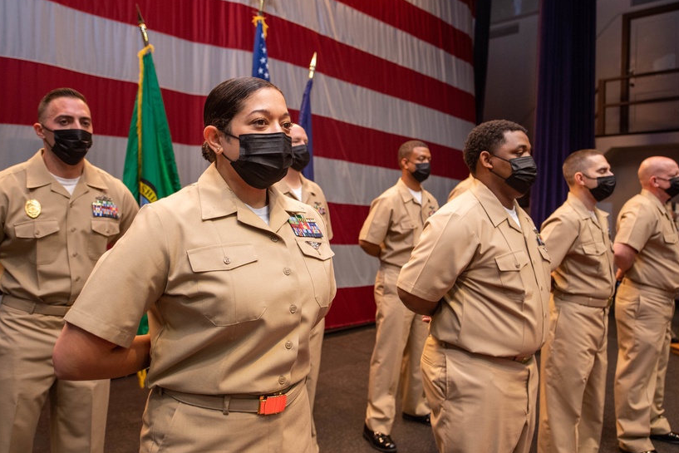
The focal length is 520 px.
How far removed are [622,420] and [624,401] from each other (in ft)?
0.32

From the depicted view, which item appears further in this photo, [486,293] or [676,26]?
[676,26]

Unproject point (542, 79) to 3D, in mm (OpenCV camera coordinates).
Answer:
(2354, -1709, 5878)

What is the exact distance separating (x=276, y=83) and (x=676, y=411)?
392cm

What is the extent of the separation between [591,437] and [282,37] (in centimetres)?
396

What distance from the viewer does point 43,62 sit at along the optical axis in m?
3.31

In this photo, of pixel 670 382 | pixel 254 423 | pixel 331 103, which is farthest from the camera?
pixel 331 103

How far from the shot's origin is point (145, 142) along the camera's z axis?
300 cm

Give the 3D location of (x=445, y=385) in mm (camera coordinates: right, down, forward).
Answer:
(331, 492, 1606)

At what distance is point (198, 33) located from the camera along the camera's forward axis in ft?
13.5

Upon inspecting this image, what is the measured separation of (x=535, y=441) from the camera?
2863 millimetres

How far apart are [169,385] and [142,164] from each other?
2.22m

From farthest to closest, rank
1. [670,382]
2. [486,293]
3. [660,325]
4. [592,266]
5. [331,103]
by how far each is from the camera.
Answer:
[331,103] > [670,382] > [660,325] > [592,266] > [486,293]

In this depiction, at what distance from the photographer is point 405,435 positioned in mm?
2955

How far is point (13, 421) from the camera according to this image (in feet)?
5.64

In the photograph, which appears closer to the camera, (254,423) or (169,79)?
(254,423)

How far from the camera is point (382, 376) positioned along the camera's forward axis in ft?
9.62

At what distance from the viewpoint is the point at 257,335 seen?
1.01m

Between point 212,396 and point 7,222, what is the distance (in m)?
1.24

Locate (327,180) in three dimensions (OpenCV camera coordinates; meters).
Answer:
(-0.11, -0.46, 5.11)

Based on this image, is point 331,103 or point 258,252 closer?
point 258,252

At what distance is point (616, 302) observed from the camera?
2.81 metres

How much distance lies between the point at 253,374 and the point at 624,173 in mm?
9095
